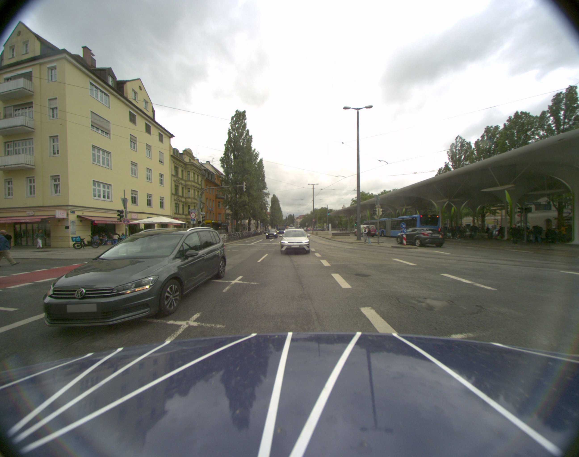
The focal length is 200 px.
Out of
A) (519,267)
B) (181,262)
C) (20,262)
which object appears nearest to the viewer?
(181,262)

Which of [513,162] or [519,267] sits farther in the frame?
[513,162]

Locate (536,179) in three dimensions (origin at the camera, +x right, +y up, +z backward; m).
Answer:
(24.58, 5.10, -20.35)

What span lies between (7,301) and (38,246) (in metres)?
22.1

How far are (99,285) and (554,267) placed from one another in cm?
1529

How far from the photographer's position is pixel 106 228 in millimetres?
27913

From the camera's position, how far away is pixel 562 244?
60.2ft

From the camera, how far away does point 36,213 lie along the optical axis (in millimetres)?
19385

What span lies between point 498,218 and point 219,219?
88.2 m

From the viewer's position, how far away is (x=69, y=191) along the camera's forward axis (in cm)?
1873

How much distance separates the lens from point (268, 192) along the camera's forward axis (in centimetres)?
7676

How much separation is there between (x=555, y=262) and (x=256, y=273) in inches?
580

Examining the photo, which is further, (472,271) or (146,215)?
(146,215)

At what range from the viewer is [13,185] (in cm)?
2016

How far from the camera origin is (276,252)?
570 inches

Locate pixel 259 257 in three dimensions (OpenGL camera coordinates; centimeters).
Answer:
(-182, -158, -1204)

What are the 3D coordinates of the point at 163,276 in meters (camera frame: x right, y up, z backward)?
(-2.31, -0.83, -3.69)

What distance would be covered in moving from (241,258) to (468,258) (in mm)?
12544

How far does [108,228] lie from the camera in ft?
92.6

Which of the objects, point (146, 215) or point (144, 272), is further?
point (146, 215)

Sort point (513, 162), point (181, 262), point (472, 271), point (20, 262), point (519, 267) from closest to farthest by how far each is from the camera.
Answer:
point (181, 262) < point (472, 271) < point (519, 267) < point (20, 262) < point (513, 162)

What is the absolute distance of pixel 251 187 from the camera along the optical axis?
49.0 metres

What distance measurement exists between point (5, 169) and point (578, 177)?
164ft
